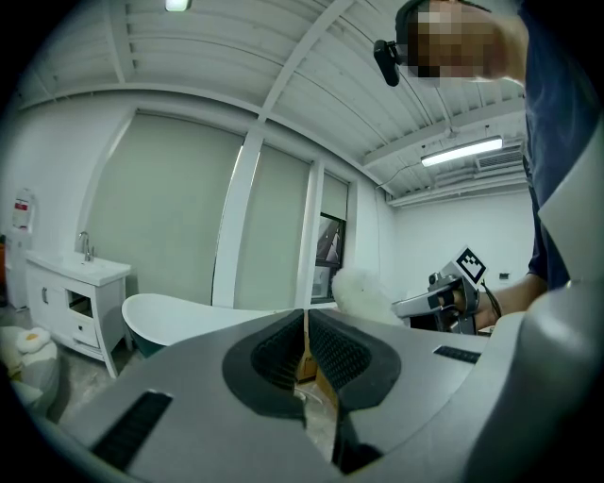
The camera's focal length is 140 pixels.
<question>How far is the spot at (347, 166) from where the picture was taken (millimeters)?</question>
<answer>2105 millimeters</answer>
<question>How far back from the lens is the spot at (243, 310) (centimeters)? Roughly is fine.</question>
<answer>122 centimeters</answer>
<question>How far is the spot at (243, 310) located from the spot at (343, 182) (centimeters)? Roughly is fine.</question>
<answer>236 centimeters</answer>
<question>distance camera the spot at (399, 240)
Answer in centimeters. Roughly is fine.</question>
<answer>279 centimeters</answer>
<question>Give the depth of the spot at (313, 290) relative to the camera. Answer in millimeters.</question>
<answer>2121 millimeters</answer>
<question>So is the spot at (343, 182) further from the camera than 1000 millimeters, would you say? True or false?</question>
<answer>true</answer>
